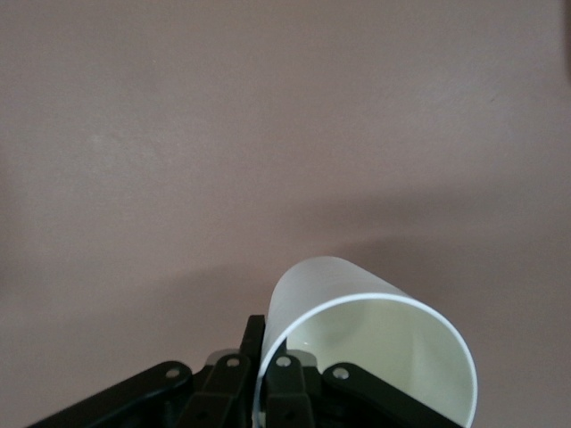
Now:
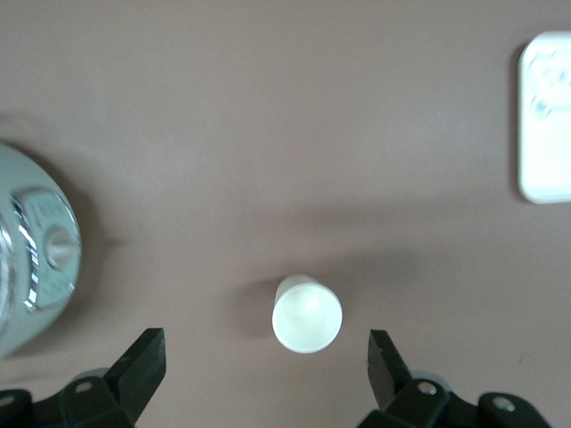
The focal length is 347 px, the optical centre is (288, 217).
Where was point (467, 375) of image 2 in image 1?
[513, 376]
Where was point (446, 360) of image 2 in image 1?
[478, 354]
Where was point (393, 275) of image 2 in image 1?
[385, 226]
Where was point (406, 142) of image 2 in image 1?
[391, 14]
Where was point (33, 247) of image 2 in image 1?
out of view
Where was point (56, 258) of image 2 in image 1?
out of view
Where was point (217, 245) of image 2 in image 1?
[109, 193]
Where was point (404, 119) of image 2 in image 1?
out of view
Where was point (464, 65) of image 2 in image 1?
out of view
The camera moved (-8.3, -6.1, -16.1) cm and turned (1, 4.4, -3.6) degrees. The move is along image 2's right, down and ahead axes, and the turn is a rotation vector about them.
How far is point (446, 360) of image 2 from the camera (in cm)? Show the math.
In image 1: (478, 354)
Lens distortion: small
Corrected for the turn = (478, 354) rotated by (-1, -4.4, 3.6) degrees = (437, 366)
Parallax in x = 437 − 446 = -9 px, too small to triangulate
Estimated depth ≈ 49.3 cm
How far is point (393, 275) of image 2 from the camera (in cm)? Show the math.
In image 1: (385, 226)
Lens distortion: small
Corrected for the turn = (385, 226) rotated by (-1, -4.4, 3.6) degrees = (356, 237)
Parallax in y = 237 − 275 = -38 px
Pixels from centre = 237 − 217 = 20 px
Depth = (focal length × move down − pixels from centre × move ahead) ÷ parallax = (347 × (-6.1) − 20 × (-16.1)) ÷ (-38) = (-2116.7 − (-322)) ÷ (-38) = -1794.7 ÷ (-38) = 47.2 cm
